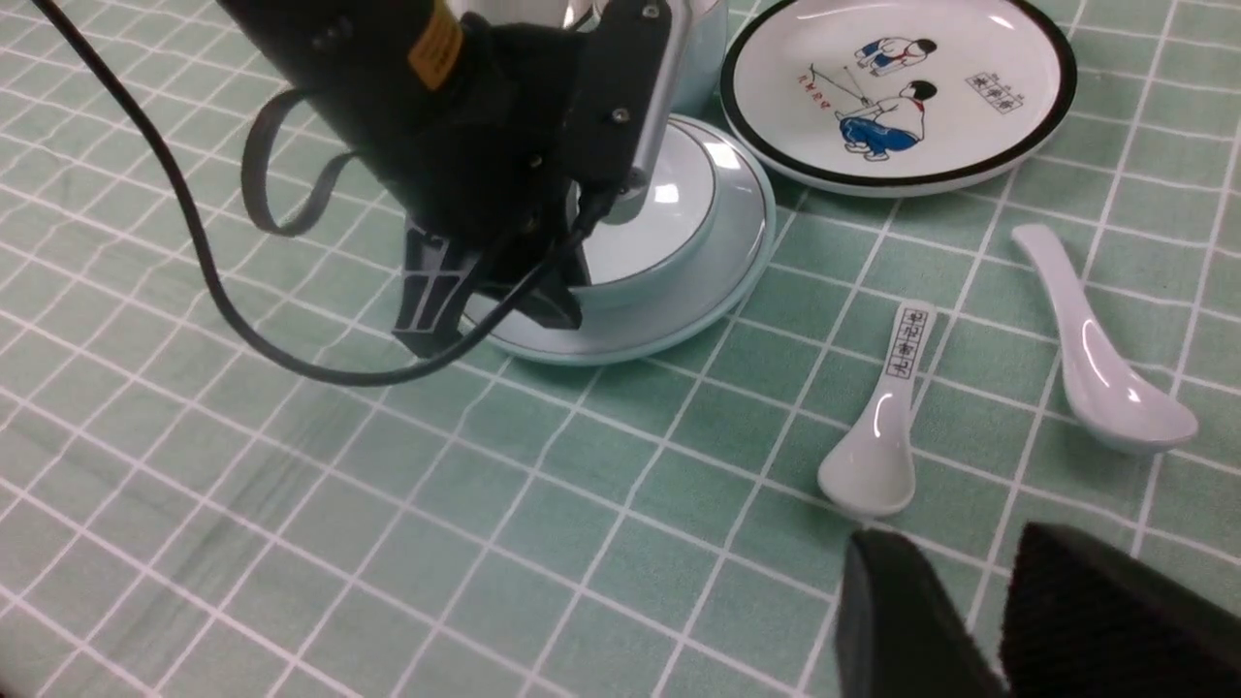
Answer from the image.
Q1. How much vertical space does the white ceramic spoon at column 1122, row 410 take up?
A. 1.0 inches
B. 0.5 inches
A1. A. 1.0 inches

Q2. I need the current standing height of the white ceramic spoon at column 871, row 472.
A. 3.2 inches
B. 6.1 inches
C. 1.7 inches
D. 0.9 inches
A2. D. 0.9 inches

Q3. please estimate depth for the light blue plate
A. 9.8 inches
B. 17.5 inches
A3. B. 17.5 inches

